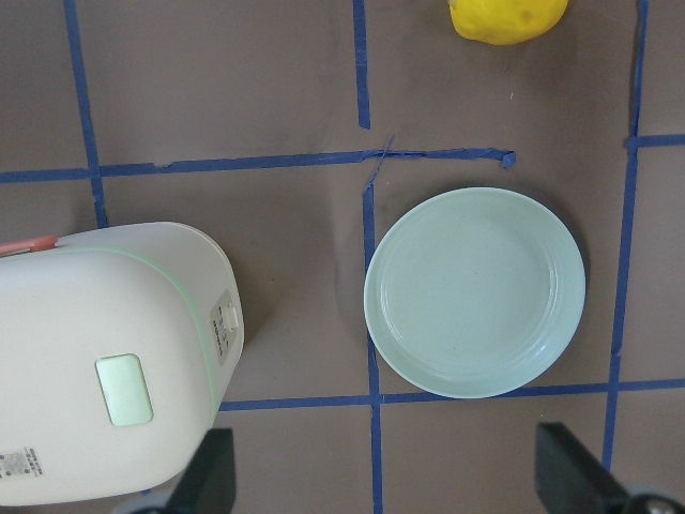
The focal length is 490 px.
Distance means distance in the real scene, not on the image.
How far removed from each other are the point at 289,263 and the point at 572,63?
304 mm

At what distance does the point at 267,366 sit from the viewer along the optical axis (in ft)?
1.601

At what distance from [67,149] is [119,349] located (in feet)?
0.800

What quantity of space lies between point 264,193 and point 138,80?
0.143m

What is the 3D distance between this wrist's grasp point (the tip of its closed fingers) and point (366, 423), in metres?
0.361

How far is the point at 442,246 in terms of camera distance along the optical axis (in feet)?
1.478

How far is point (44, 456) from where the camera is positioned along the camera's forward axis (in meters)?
0.301

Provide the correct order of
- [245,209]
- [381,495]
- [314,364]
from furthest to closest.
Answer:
[381,495]
[314,364]
[245,209]

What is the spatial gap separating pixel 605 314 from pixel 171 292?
397mm

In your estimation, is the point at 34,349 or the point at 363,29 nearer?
the point at 34,349

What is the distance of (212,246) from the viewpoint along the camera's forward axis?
41.8 cm

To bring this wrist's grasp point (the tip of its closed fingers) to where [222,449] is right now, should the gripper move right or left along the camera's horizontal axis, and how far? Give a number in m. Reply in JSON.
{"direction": "left", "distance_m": 0.045}

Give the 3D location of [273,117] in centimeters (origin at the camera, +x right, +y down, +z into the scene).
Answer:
(-6.6, -11.9, 43.3)

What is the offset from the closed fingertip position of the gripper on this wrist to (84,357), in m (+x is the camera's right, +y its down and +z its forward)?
(-0.164, 0.000, 0.126)

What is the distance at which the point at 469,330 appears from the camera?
472 mm

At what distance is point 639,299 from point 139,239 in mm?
446

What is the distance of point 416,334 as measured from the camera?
0.471 m

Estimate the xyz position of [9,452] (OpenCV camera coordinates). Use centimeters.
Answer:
(-20.8, 12.1, 29.9)

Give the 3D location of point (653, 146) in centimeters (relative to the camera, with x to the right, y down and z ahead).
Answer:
(27.1, -9.6, 43.9)

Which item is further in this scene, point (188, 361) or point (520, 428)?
point (520, 428)

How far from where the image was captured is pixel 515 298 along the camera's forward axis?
464 millimetres

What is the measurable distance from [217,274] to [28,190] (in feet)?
0.680

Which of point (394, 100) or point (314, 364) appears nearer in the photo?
point (394, 100)

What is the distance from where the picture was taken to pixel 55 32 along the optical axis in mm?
416

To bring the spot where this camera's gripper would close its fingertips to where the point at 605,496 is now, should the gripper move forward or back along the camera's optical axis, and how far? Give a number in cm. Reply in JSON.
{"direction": "back", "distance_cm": 4.9}

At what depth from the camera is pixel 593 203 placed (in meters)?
0.451

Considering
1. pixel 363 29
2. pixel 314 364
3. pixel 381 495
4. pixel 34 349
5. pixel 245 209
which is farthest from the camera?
pixel 381 495
